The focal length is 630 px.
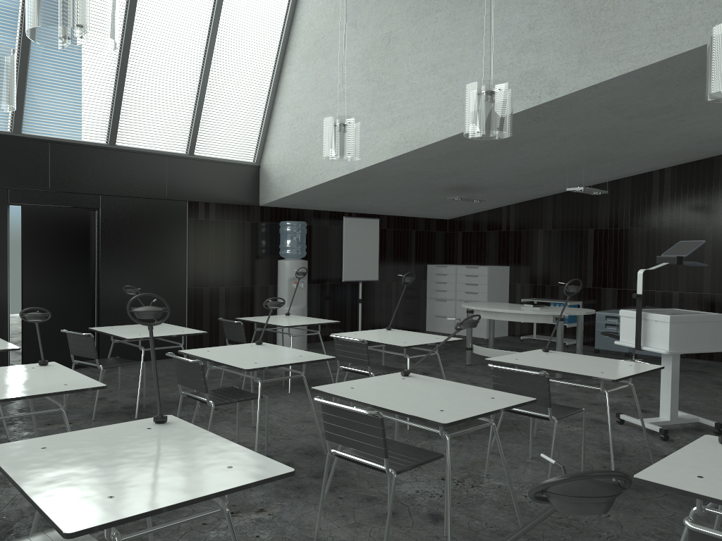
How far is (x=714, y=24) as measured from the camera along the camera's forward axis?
4412 millimetres

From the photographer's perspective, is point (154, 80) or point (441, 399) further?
point (154, 80)

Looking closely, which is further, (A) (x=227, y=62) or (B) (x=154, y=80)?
(A) (x=227, y=62)

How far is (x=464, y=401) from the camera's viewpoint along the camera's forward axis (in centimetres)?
297

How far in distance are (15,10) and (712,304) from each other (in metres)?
8.73

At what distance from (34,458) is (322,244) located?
736 cm

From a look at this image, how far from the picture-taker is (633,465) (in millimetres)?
4045

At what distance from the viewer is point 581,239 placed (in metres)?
9.41

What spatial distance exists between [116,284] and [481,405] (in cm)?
560

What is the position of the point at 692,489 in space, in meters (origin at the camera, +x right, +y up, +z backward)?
(1.00, -0.66, -1.89)

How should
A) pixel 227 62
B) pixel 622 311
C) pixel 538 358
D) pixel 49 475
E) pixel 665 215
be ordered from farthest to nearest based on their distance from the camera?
pixel 665 215
pixel 227 62
pixel 622 311
pixel 538 358
pixel 49 475

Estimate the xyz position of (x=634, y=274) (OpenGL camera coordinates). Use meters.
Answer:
(3.87, -0.05, -8.82)

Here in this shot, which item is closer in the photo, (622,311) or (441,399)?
(441,399)

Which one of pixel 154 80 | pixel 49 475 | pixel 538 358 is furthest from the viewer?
pixel 154 80

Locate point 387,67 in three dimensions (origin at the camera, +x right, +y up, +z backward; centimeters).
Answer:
(29, 221, -681)

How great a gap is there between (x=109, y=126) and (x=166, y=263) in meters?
1.73

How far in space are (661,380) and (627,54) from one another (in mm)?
2558

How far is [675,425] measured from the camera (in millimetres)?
5029

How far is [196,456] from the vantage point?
6.98 feet

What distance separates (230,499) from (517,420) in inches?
140

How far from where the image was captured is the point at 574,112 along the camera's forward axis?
5724mm

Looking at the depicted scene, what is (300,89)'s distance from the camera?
7950 mm

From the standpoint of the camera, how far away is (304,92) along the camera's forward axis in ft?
25.9
